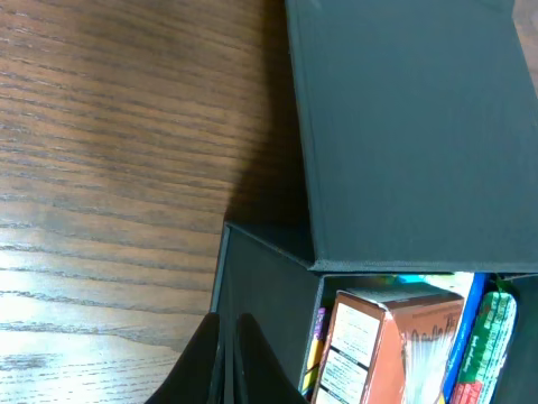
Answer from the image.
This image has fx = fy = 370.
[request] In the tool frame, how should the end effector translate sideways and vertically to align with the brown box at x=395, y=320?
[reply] Right: 6.7 centimeters, then down: 3.1 centimeters
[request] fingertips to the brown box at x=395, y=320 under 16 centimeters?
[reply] Yes
